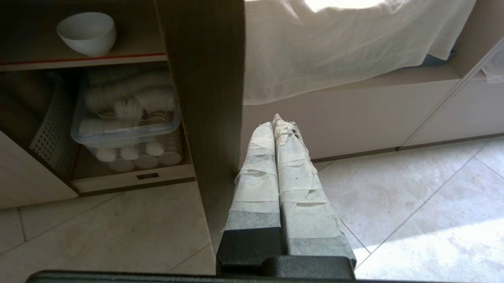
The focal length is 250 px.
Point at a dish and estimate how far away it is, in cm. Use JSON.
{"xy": [86, 32], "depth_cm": 60.7}
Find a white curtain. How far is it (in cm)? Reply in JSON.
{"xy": [346, 43], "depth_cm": 63.8}
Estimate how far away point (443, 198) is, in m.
0.994
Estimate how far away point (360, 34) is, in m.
0.624
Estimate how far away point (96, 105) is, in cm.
79.8
